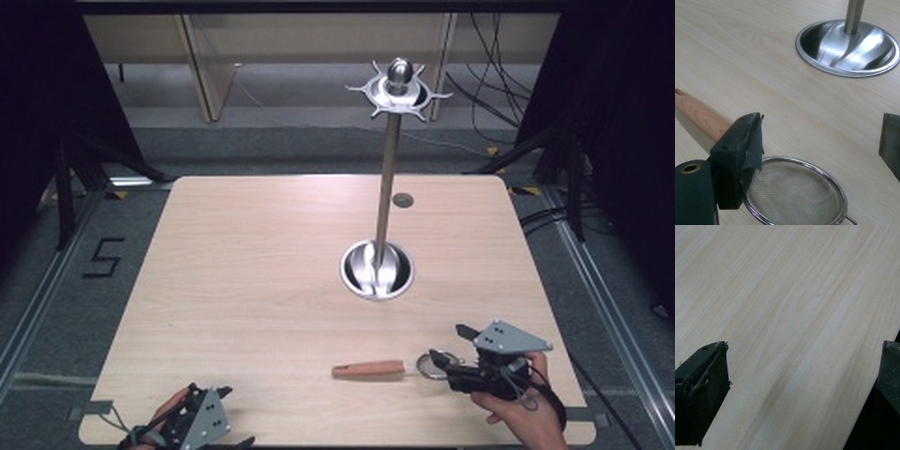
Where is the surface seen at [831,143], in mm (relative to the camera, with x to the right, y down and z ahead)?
(40, 28, 181)

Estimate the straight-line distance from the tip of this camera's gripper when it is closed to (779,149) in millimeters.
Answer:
78

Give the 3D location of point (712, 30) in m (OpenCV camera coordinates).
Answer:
(-0.114, -0.125, 0.317)

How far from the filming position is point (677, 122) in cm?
20.6

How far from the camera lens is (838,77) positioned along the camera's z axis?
9.32 inches

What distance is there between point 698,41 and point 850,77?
21.9cm

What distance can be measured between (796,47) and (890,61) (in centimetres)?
12.3

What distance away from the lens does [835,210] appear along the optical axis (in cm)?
14.3

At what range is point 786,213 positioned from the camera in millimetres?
144

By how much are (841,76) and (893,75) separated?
63mm

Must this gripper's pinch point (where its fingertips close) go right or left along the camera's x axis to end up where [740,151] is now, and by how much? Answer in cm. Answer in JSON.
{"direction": "left", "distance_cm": 3.4}

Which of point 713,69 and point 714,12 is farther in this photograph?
point 714,12

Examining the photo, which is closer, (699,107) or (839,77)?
(699,107)

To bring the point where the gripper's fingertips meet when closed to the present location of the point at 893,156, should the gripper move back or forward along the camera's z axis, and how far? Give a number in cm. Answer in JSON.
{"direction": "back", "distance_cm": 2.4}

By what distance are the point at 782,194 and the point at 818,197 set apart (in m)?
0.03

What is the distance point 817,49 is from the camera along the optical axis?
26.6 centimetres

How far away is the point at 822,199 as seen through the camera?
14.9 cm

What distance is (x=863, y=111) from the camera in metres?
0.20

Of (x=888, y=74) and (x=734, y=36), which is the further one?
(x=734, y=36)

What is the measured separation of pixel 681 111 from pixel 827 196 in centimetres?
14.8

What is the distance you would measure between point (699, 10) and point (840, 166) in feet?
1.16

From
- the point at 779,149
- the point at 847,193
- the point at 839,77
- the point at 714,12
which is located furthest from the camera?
the point at 714,12

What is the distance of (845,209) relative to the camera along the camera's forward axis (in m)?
0.14

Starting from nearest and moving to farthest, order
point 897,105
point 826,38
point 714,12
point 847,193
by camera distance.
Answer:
point 847,193
point 897,105
point 826,38
point 714,12

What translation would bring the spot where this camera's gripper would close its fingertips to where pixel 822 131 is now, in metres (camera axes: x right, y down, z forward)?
(0.016, 0.012, 0.079)

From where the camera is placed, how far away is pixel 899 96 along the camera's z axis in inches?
8.43

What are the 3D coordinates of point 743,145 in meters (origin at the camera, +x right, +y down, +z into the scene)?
(-0.016, 0.012, 0.076)
